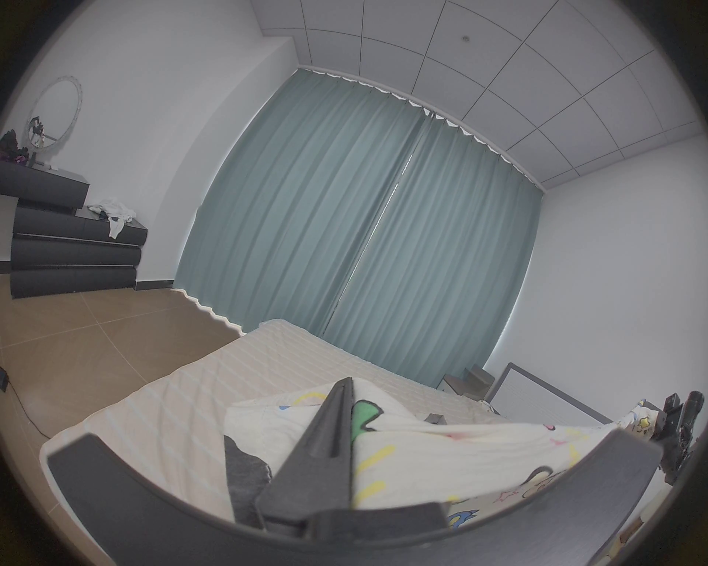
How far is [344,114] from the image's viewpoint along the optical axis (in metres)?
1.52

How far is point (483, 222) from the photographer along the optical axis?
1.60 meters

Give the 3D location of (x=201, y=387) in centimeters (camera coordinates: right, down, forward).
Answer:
(-48.3, 33.4, 45.8)

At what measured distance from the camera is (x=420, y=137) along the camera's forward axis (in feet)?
5.07

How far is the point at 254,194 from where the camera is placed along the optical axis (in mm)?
1538

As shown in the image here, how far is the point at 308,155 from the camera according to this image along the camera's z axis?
5.022 ft

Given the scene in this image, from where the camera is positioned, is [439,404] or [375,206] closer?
[439,404]

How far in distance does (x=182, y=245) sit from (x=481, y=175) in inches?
123.31

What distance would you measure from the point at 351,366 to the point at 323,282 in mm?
724

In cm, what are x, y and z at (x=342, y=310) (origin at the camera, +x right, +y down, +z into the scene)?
(-9.3, 23.4, 159.9)

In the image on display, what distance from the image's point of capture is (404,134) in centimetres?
153.9

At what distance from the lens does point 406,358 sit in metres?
1.63

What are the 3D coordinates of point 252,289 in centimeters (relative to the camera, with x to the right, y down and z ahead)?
(-90.7, 5.7, 158.3)

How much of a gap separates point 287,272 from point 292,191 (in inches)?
28.09

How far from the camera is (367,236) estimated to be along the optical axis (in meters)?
1.58

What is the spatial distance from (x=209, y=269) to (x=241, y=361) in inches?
52.87

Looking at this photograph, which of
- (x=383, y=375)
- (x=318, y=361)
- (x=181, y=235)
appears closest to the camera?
(x=318, y=361)

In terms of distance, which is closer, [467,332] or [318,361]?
[318,361]

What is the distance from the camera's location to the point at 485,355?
5.511 ft

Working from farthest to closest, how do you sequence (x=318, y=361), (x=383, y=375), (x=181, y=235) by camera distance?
1. (x=181, y=235)
2. (x=383, y=375)
3. (x=318, y=361)

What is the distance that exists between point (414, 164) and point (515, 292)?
65.40 inches

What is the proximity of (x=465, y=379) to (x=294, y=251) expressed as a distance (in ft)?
6.96
